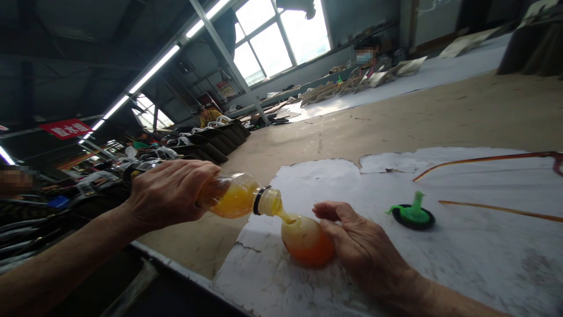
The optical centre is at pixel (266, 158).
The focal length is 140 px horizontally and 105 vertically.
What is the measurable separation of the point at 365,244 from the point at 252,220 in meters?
0.217

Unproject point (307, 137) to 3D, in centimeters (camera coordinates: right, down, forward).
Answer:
(17.8, -12.2, 61.0)

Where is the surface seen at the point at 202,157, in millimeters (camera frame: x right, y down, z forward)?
(-294, -8, 650)

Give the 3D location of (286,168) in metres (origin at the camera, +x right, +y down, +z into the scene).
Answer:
(0.063, 0.042, 0.445)

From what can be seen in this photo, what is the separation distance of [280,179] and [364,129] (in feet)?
1.228

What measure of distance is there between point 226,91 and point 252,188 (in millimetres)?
6212

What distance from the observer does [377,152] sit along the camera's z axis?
1.149 feet

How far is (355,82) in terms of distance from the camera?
1.195 metres

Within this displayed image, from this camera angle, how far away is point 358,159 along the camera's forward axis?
35.5 centimetres

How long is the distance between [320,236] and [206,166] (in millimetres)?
177

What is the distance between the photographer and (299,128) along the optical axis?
737 millimetres

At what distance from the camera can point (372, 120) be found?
0.514 meters

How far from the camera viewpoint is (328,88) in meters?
1.242

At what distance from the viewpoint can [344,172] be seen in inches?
13.09

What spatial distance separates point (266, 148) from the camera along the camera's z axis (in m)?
0.689

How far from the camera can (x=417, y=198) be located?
0.163 meters

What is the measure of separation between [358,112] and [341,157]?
1.348 ft
